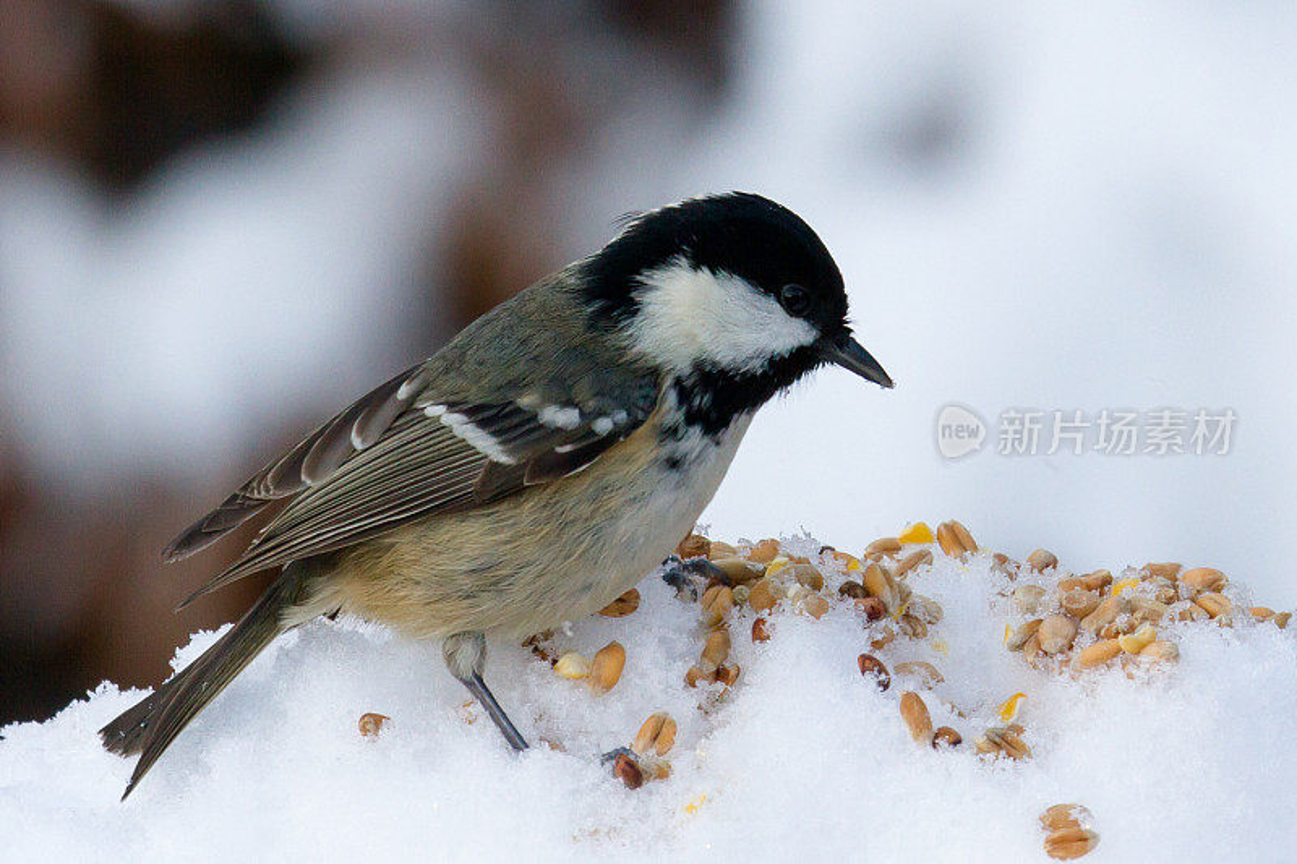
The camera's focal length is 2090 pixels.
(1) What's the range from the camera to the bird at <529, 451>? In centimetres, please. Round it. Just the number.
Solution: 25
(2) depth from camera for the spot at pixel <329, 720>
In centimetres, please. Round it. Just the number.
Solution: 24
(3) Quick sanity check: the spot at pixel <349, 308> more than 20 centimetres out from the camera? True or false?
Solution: true
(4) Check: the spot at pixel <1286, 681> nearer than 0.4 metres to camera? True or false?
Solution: true
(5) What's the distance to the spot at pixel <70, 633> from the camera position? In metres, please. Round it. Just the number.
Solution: 0.30
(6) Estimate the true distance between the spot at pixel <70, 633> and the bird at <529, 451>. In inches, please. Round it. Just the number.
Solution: 3
